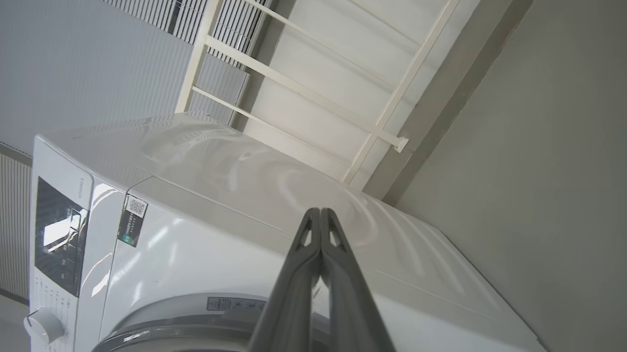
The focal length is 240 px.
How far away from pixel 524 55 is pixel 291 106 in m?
0.816

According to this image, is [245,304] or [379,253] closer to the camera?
[245,304]

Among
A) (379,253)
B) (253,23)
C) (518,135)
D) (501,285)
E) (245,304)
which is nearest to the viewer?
(245,304)

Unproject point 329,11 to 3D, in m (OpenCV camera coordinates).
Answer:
(0.071, -0.620, 0.907)

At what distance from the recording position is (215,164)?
41.4 cm

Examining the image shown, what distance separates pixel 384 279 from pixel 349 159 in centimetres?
79.2

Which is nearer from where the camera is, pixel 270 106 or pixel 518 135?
pixel 518 135

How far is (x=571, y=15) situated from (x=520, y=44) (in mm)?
155

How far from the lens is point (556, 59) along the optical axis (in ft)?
2.012

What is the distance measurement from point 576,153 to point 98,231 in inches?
33.03

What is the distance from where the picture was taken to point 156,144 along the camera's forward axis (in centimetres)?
38.6

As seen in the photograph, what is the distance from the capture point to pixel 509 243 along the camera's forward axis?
0.543m

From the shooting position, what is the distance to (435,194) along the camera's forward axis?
0.865 metres

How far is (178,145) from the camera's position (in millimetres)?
418

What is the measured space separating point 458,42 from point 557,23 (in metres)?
0.386

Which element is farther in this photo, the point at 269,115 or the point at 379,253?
the point at 269,115

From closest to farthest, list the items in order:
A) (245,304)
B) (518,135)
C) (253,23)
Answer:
(245,304) < (518,135) < (253,23)

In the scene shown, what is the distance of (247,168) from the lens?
1.503 ft

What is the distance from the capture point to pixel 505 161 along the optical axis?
0.646 meters

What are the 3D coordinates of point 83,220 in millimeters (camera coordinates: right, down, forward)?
(-264, 52, 273)

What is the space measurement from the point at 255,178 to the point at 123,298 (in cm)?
24.2

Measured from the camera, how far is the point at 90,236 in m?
0.276

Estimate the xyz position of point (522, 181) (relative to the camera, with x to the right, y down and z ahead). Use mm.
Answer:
(518, 15, 577)
